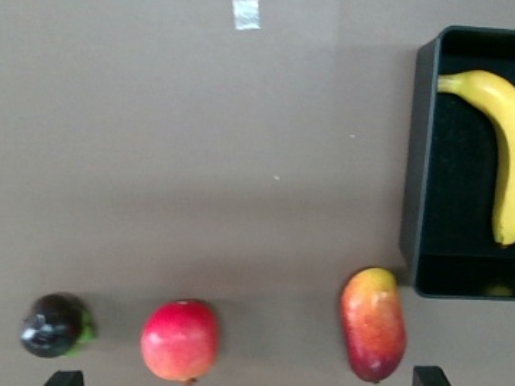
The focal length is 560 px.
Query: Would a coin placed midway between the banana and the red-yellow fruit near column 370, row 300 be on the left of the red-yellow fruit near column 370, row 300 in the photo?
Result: No
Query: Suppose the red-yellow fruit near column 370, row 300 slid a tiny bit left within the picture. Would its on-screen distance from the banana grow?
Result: Yes
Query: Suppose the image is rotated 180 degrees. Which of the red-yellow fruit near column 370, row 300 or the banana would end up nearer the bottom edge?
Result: The banana
